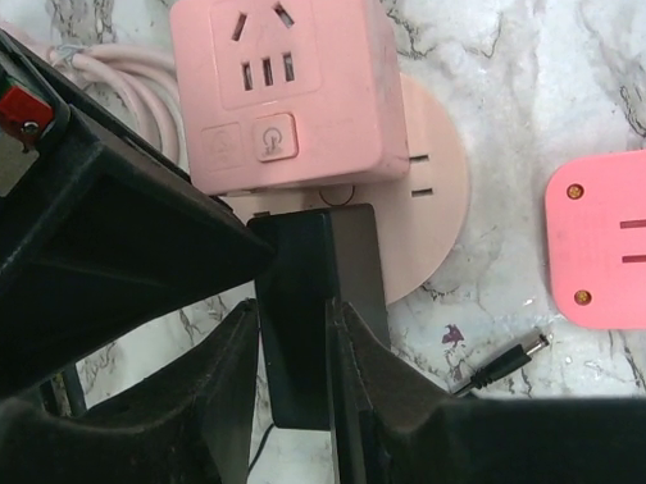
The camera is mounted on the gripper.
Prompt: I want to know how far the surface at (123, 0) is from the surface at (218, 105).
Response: Around 15.2 centimeters

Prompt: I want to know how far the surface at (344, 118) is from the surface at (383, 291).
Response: Around 8.0 centimeters

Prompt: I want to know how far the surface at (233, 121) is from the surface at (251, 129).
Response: Around 0.6 centimeters

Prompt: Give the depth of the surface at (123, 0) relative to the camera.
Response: Around 25.3 centimeters

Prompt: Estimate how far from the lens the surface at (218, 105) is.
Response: Around 14.7 centimeters

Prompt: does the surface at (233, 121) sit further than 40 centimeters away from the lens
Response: No

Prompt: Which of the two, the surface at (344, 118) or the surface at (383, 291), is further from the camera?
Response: The surface at (383, 291)

